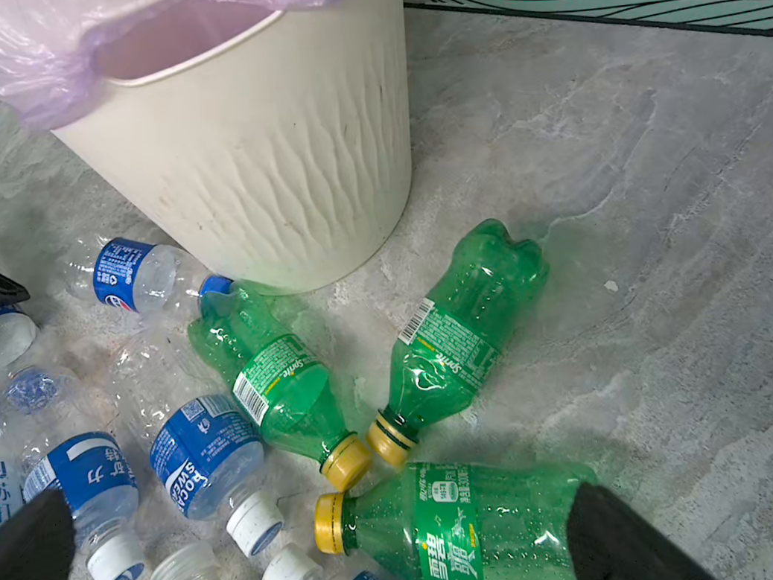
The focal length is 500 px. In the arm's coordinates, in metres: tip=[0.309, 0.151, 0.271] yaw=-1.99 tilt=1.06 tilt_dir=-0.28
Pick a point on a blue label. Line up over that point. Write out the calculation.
Blue label: at (210, 426)
Where the gripper would land: (405, 555)
Gap right in the image ≈ -0.118 m
Gap up in the image ≈ 0.067 m
Image right, in the arm's axes = (cos(yaw), sin(yaw)) = (cos(-1.99), sin(-1.99)) = (-0.407, -0.913)
Image up, in the arm's axes = (-sin(yaw), cos(yaw)) = (0.913, -0.407)
Move = gap right × image right + gap up × image up = -0.118 × (-0.407, -0.913) + 0.067 × (0.913, -0.407) = (0.109, 0.080) m
Target = tip + move = (0.309, 0.151) + (0.109, 0.080) = (0.418, 0.231) m
Length of the move = √(0.109² + 0.080²) = 0.135 m
Lined up already (within 0.02 m)? 0.135 ≥ 0.02, so no
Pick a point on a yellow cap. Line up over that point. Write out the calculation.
Yellow cap: at (329, 504)
Where the gripper would land: (405, 555)
Gap right in the image ≈ -0.044 m
Gap up in the image ≈ 0.025 m
Image right, in the arm's axes = (cos(yaw), sin(yaw)) = (cos(-1.99), sin(-1.99)) = (-0.407, -0.913)
Image up, in the arm's axes = (-sin(yaw), cos(yaw)) = (0.913, -0.407)
Move = gap right × image right + gap up × image up = -0.044 × (-0.407, -0.913) + 0.025 × (0.913, -0.407) = (0.041, 0.030) m
Target = tip + move = (0.309, 0.151) + (0.041, 0.030) = (0.350, 0.181) m
Length of the move = √(0.041² + 0.030²) = 0.051 m
Lined up already (within 0.02 m)? 0.051 ≥ 0.02, so no
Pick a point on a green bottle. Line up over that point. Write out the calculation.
Green bottle: at (453, 336)
Where the gripper would land: (405, 555)
Gap right in the image ≈ 0.041 m
Gap up in the image ≈ 0.108 m
Image right, in the arm's axes = (cos(yaw), sin(yaw)) = (cos(-1.99), sin(-1.99)) = (-0.407, -0.913)
Image up, in the arm's axes = (-sin(yaw), cos(yaw)) = (0.913, -0.407)
Move = gap right × image right + gap up × image up = 0.041 × (-0.407, -0.913) + 0.108 × (0.913, -0.407) = (0.082, -0.081) m
Target = tip + move = (0.309, 0.151) + (0.082, -0.081) = (0.391, 0.070) m
Length of the move = √(0.082² + (-0.081)²) = 0.115 m
Lined up already (within 0.02 m)? 0.115 ≥ 0.02, so no
